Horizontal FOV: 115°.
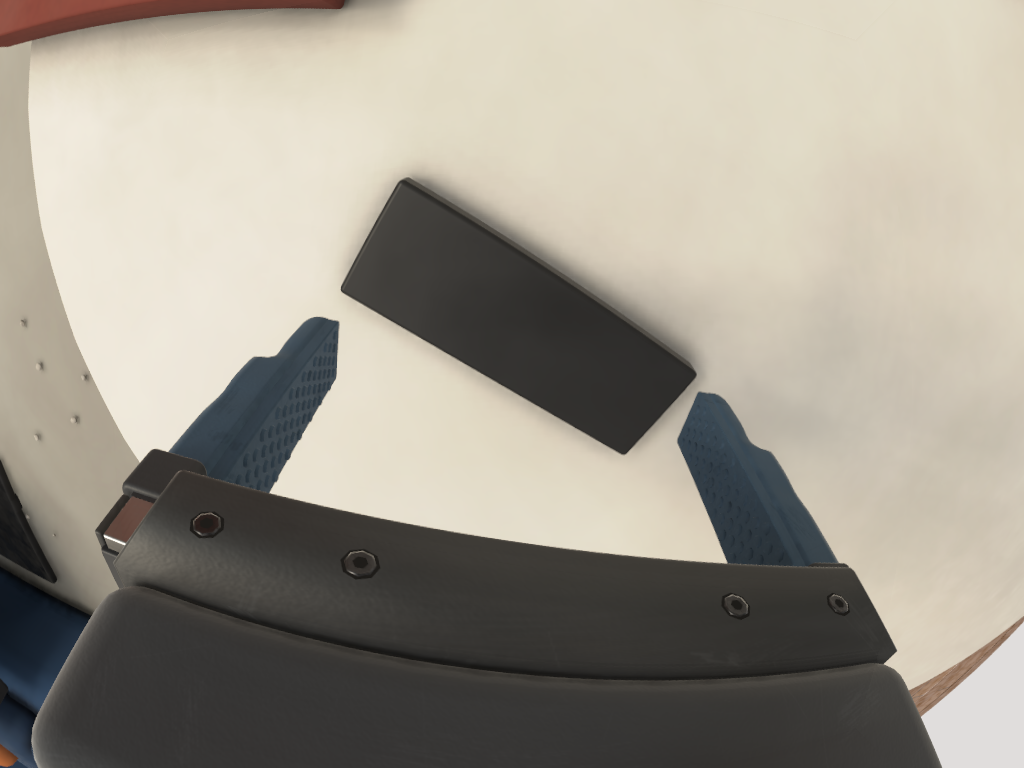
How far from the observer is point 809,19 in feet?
0.45

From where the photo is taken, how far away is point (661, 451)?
0.23 metres

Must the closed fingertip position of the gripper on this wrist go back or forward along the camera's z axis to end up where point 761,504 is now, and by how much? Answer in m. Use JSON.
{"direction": "back", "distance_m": 0.046}

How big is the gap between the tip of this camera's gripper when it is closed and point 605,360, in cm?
5.8

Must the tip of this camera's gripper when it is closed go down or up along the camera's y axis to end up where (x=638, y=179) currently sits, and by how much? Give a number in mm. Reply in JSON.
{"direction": "up", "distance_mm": 76}

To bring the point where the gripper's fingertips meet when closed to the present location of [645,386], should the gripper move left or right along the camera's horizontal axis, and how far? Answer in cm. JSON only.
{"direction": "right", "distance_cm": 5.2}

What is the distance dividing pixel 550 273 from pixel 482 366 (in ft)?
0.15

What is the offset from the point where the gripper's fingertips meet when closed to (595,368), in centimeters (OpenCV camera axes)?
(3.1, -0.6, 4.7)

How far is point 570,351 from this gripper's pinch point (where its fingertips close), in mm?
50

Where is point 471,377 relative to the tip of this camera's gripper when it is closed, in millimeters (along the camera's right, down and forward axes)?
(-19, -3, 63)

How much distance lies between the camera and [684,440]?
15.6 cm

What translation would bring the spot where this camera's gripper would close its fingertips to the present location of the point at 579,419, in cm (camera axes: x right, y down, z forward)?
(2.6, 1.5, 5.9)

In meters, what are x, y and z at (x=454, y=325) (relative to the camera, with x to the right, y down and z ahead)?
(-0.022, -0.022, 0.191)

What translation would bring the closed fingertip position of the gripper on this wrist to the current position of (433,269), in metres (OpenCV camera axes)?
(-0.031, -0.042, 0.028)

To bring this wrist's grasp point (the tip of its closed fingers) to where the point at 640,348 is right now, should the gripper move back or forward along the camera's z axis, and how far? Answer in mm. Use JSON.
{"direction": "forward", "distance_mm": 43}

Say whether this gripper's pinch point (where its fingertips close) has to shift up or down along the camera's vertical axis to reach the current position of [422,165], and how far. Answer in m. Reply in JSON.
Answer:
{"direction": "up", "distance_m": 0.080}

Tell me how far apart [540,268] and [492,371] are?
0.150 ft

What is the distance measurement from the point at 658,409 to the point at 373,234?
134 mm

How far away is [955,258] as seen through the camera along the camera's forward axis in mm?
181

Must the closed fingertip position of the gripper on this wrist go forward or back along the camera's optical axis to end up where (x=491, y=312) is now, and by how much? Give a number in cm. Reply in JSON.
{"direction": "forward", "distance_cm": 3.6}
